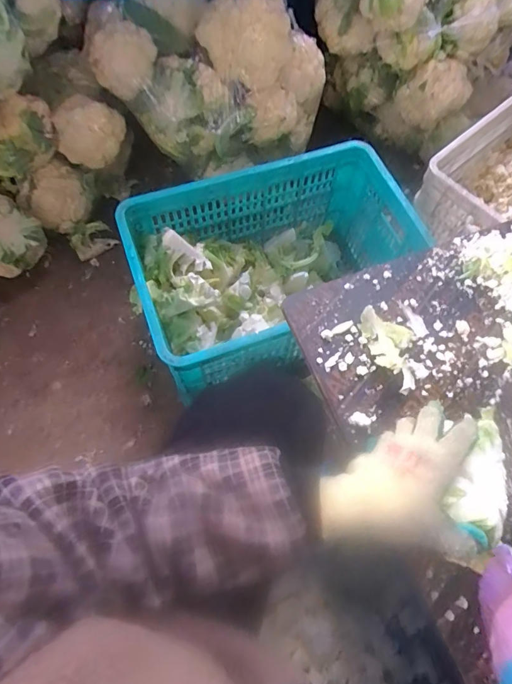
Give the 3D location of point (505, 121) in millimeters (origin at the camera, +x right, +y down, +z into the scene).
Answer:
(592, -522, 986)

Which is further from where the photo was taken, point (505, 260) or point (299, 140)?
point (299, 140)

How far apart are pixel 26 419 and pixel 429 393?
887mm

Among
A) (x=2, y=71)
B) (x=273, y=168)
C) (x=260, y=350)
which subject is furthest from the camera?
(x=2, y=71)

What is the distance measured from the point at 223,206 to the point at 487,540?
0.734 metres

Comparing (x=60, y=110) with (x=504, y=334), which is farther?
(x=60, y=110)

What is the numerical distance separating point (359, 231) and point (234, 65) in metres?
0.439

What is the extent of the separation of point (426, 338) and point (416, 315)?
0.122 feet

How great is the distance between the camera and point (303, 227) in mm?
1010

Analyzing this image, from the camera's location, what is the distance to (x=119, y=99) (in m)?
1.082

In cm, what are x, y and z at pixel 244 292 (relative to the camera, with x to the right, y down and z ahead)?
(-2.4, -10.0, 84.2)

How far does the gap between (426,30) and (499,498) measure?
0.962 metres

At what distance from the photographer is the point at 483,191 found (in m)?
1.022

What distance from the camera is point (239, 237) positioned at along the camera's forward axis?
3.231 feet

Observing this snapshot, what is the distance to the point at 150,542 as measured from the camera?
0.319 metres

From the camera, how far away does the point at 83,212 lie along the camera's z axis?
1110 mm

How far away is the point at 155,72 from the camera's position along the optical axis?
0.951 metres

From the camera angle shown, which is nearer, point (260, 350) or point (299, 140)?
point (260, 350)

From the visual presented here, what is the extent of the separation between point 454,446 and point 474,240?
384 millimetres

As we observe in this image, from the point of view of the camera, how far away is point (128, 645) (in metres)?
0.234

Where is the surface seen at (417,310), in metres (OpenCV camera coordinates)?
(0.226, -0.044, 0.579)

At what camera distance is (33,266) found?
1071mm

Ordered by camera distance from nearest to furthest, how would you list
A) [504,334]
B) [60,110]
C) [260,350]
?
[504,334], [260,350], [60,110]
